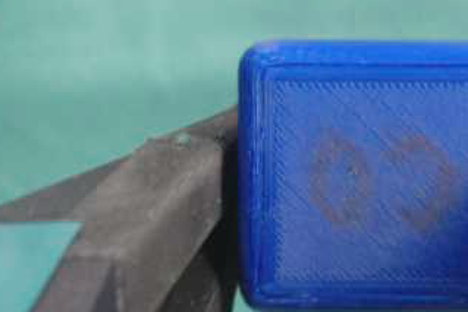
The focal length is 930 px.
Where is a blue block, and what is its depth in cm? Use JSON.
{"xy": [383, 148], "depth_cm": 13.8}
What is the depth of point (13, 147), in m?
0.392
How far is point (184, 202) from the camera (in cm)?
11.9
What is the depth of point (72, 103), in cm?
39.6
